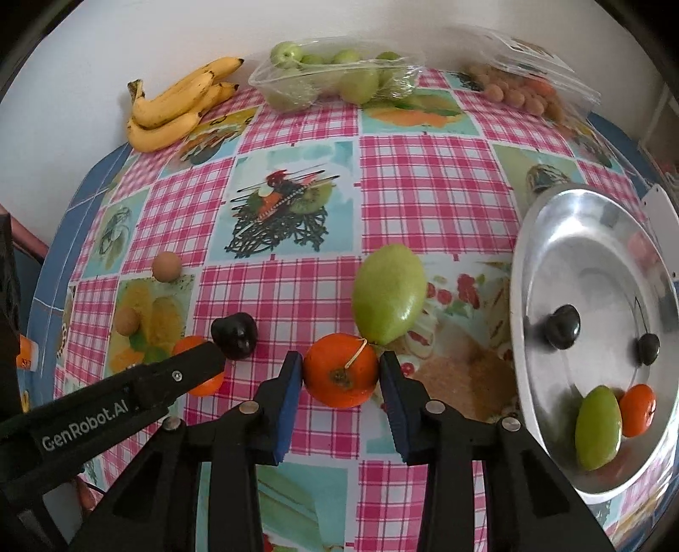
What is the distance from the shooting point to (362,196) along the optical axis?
184mm

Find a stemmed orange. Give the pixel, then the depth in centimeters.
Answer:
(341, 370), 10.8 centimeters

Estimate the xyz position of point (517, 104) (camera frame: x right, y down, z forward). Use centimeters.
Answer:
(22.4, -23.3, 20.1)

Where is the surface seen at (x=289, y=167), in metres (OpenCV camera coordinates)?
(-0.043, -0.108, 0.206)

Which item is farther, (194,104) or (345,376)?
(194,104)

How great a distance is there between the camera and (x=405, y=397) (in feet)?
0.276

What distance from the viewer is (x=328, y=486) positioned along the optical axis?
0.119 meters

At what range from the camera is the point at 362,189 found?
0.186 meters

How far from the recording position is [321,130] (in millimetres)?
217

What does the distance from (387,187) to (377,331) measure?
4.62 inches

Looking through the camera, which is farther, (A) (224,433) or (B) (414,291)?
(B) (414,291)

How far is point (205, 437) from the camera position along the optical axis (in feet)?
0.214

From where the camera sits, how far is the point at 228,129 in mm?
257

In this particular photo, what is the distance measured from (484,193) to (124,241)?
36.8 centimetres

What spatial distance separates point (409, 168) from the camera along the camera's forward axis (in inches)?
7.33

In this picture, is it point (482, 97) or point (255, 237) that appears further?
point (482, 97)

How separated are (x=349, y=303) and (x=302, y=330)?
33 mm

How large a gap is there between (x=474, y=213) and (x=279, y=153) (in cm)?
17.7
